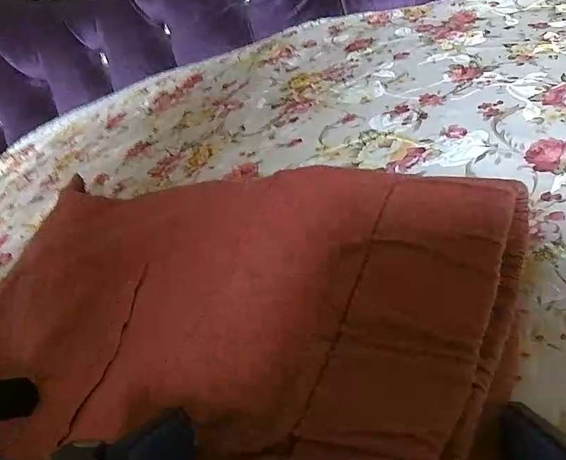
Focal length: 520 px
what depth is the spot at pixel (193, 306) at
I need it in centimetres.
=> About 18.5 centimetres
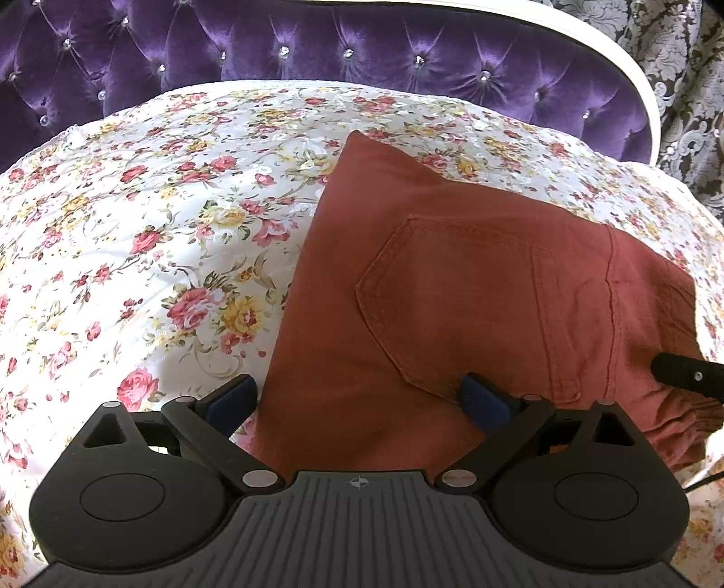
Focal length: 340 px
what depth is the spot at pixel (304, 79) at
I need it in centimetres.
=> About 41.5 centimetres
